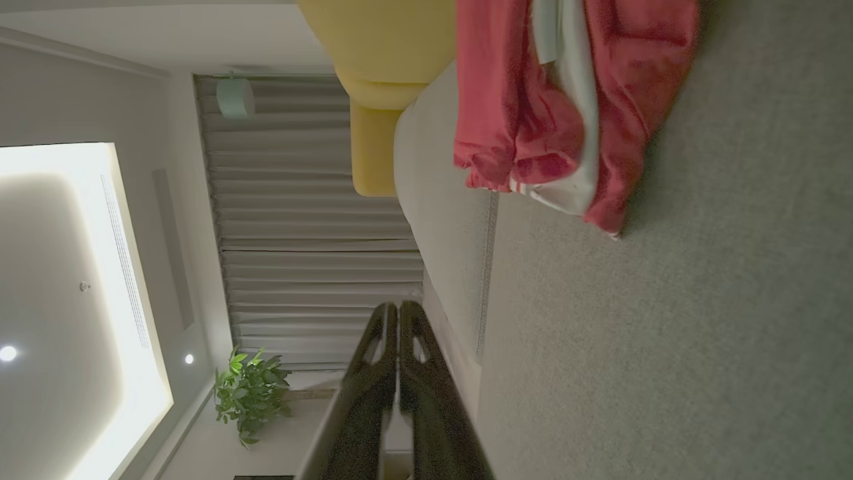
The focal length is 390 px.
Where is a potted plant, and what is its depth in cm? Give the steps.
Pixel: (252, 387)
Edges: (217, 419), (280, 369)
Size in pixels = sqrt((280 - 217)^2 + (419 - 369)^2) = 80 px
Physical size: about 71.3 cm
Distance from the camera = focal length * physical size / size in pixels = 390 * 71.3 / 80 = 347.6 cm
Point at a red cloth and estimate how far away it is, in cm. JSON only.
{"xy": [517, 141], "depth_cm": 17.8}
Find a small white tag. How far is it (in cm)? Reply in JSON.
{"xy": [545, 1], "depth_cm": 15.7}
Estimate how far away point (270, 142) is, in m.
3.524
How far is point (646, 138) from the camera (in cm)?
15.5
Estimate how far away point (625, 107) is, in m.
0.153
